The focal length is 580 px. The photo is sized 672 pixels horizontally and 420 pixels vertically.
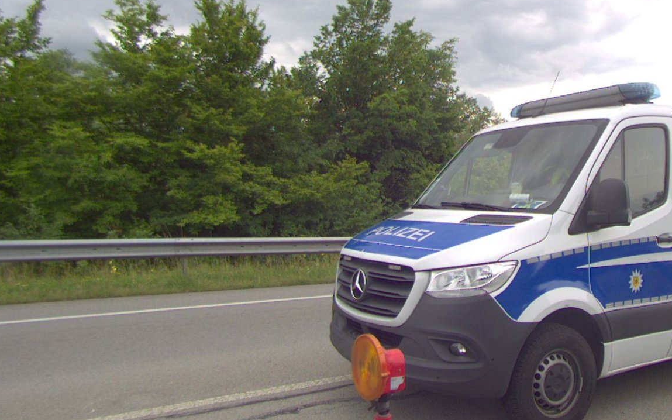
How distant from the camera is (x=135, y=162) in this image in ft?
53.7

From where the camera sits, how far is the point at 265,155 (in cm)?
1962

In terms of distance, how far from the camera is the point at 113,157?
17085 millimetres

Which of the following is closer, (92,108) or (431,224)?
(431,224)

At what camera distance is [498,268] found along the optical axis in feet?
11.3

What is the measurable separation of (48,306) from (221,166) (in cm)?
690

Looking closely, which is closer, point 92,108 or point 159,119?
point 92,108

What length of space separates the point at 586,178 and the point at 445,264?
2526 mm

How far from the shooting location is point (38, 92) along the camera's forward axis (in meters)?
15.8

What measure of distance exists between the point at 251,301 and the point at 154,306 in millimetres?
1250

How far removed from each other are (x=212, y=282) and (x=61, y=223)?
21.5 ft

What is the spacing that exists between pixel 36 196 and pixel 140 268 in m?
3.59

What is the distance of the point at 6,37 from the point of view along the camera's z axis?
16656 millimetres

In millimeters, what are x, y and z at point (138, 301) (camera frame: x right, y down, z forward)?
(-2649, 1203, 8365)

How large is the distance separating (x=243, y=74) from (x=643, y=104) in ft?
47.6

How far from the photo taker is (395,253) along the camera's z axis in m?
3.72

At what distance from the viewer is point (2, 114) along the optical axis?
1422 cm

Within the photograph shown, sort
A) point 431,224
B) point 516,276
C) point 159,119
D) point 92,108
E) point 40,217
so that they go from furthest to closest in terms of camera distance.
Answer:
point 159,119 → point 92,108 → point 40,217 → point 431,224 → point 516,276

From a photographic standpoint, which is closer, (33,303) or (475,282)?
(475,282)

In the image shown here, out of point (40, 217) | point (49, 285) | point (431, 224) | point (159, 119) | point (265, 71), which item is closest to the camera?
point (431, 224)

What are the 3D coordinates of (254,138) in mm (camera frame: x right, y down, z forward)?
(-2960, -2546, 22146)

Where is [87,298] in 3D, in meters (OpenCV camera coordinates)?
(-3.41, 1.19, 8.61)

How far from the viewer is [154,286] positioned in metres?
9.45
